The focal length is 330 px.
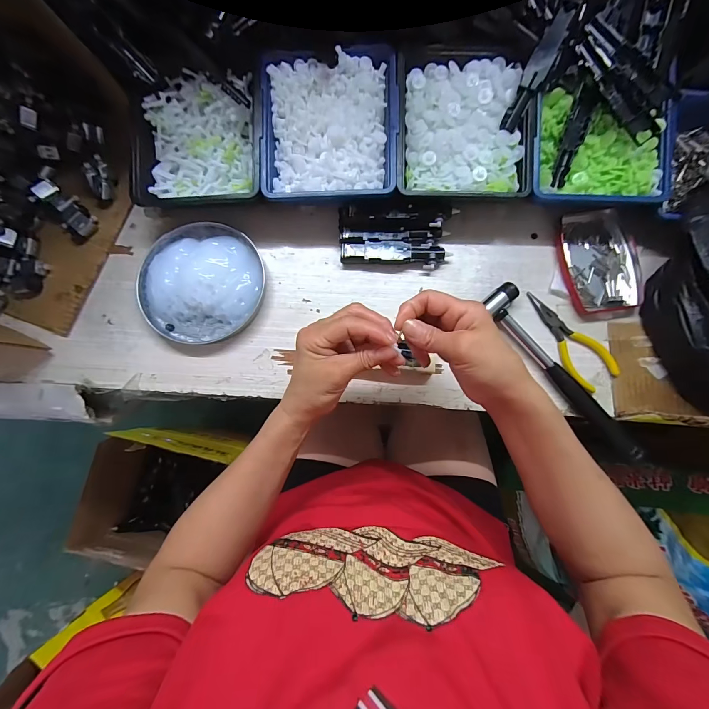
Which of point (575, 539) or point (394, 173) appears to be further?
point (394, 173)

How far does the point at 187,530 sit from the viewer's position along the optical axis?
29.6 cm

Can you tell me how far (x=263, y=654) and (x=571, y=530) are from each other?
9.75 inches

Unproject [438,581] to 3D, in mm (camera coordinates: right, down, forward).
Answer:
(56, 152, 224)

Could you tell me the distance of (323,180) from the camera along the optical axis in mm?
369

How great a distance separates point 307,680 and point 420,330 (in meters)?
0.225

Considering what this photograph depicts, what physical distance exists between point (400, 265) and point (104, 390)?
1.238ft

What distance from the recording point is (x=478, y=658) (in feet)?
0.601

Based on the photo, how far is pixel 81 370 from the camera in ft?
1.280

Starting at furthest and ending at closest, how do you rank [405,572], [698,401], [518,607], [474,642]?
[698,401] → [405,572] → [518,607] → [474,642]

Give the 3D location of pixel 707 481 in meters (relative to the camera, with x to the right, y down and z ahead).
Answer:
(0.481, 0.173, 0.456)

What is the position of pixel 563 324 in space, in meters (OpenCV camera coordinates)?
(0.239, -0.034, 0.384)

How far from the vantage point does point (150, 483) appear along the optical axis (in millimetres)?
771

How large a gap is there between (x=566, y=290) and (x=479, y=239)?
11.9 cm

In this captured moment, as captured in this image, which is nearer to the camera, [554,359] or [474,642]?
[474,642]

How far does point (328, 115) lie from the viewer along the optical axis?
1.199ft

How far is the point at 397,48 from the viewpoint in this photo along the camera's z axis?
1.205ft

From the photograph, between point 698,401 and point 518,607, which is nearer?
point 518,607

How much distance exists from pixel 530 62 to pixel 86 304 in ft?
1.841

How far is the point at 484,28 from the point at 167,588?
59.9cm

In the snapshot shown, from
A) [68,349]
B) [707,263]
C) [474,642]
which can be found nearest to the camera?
[474,642]

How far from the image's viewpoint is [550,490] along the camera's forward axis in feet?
0.911

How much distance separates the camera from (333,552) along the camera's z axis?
242mm
